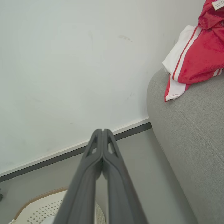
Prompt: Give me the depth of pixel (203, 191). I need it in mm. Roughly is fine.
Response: The depth of pixel (203, 191) is 231 millimeters.

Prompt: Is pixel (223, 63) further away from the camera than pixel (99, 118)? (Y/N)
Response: N

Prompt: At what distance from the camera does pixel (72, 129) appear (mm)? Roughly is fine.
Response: By my estimate, pixel (72, 129) is 736 millimeters from the camera.

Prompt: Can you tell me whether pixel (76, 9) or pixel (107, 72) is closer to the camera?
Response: Depth-wise, of pixel (76, 9) and pixel (107, 72), the nearer is pixel (76, 9).

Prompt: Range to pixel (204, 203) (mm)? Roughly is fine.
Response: Measured from the camera, pixel (204, 203) is 231 millimeters away.

